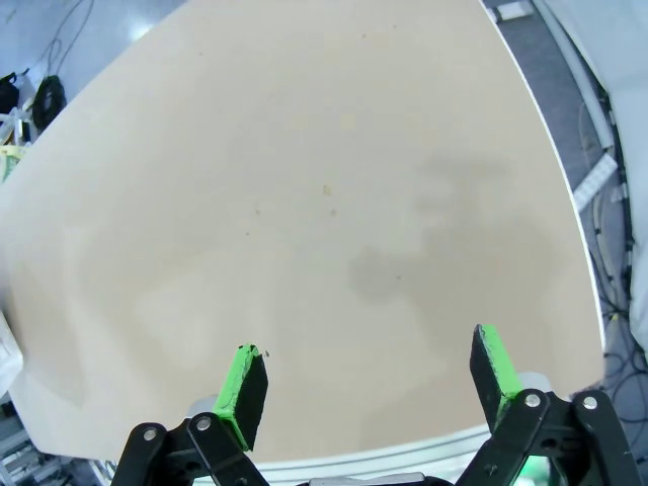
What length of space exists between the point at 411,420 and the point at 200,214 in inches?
13.55

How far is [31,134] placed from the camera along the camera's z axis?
64.06 inches

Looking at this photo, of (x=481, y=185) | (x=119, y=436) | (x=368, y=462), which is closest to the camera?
(x=481, y=185)

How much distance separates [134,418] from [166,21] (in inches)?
22.75

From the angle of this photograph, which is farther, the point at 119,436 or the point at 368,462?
the point at 119,436

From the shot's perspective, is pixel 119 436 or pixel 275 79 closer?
pixel 275 79

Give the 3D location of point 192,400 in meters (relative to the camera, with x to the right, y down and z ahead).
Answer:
(-0.176, 0.200, 0.440)

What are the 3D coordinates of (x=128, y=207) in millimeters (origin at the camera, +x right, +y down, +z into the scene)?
(-258, -57, 432)

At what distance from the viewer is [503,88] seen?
0.329 metres

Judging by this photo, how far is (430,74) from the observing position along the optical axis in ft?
1.128

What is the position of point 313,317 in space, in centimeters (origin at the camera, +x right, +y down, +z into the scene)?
(-1.3, 7.3, 39.6)

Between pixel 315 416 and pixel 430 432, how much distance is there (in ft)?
0.458

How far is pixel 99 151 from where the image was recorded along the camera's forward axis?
435 millimetres

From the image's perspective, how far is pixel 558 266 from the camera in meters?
0.338

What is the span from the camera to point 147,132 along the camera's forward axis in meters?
0.416

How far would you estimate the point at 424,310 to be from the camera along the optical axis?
1.220 feet

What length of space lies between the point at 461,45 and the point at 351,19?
12.4 centimetres

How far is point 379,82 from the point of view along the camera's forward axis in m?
0.356

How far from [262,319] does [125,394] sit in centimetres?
27.5

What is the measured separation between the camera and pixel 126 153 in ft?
1.396

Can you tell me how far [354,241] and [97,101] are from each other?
0.419 metres

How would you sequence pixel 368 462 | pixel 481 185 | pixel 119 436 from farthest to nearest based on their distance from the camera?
pixel 119 436 > pixel 368 462 > pixel 481 185
